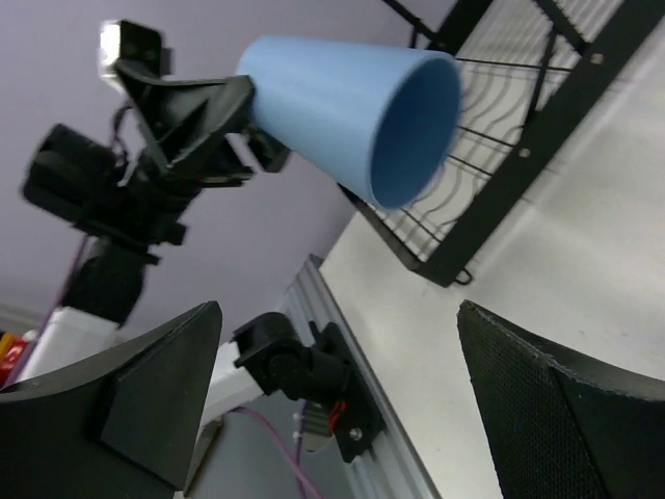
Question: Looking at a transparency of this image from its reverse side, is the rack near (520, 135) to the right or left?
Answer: Left.

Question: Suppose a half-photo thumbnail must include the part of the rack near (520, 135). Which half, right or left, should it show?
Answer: Right.

